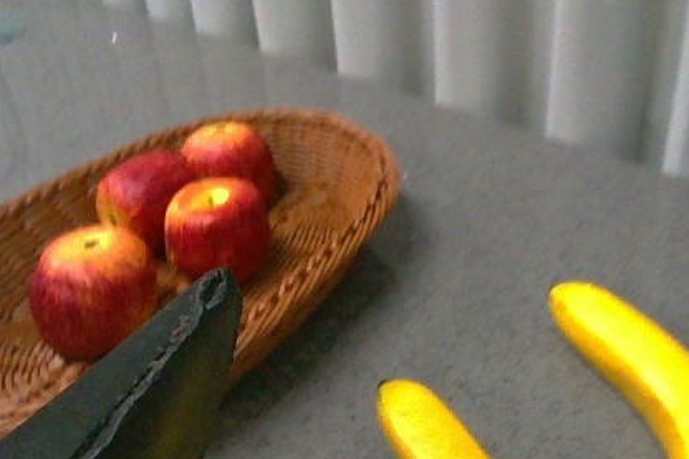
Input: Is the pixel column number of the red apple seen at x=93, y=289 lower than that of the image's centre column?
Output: yes
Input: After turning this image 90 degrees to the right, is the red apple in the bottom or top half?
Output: top
